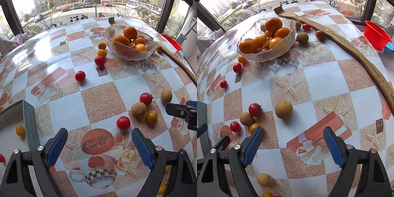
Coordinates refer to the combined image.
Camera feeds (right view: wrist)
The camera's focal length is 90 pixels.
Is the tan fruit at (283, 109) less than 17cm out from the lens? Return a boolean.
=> true
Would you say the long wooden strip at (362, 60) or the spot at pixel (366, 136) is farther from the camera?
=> long wooden strip at (362, 60)
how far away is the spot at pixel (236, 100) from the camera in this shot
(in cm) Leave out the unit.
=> 17.0
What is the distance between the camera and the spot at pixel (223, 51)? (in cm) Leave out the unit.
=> 23.7
